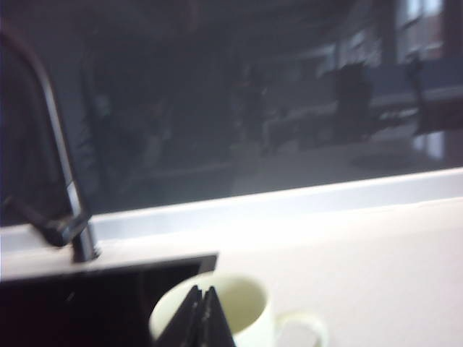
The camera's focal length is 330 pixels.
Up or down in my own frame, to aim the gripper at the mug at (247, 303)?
Shift down.
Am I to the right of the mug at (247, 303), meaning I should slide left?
no
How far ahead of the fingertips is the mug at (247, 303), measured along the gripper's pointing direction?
11.4 cm in the pointing direction.
